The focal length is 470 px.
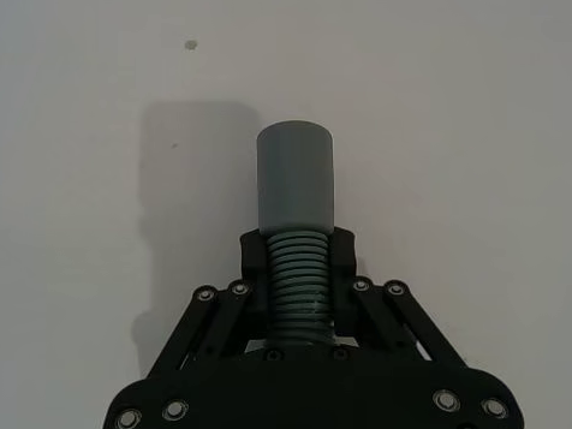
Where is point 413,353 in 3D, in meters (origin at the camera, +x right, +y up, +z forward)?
(0.033, -0.036, 0.125)

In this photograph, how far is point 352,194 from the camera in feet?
0.535

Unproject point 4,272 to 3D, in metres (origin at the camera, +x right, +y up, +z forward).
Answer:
(-0.097, -0.020, 0.161)

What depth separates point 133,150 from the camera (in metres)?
0.173

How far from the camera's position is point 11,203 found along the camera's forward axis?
168 mm

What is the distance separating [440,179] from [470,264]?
0.031 meters

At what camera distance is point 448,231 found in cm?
15.8

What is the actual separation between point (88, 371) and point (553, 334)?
0.148m

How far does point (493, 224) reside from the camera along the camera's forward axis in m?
0.159

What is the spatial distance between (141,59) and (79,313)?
99 mm

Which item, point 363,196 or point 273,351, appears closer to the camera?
point 273,351

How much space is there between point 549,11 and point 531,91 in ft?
0.139

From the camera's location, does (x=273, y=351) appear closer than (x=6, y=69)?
Yes

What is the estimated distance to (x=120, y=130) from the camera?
17.5 centimetres

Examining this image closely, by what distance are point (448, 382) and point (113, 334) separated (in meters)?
0.106

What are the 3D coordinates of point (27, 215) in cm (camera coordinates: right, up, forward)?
(-9.2, 0.0, 16.7)

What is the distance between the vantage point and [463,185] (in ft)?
0.539

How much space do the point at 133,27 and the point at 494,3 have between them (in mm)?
150

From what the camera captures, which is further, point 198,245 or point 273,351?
point 198,245

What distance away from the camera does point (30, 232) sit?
0.541 feet

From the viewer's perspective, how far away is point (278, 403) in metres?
0.100
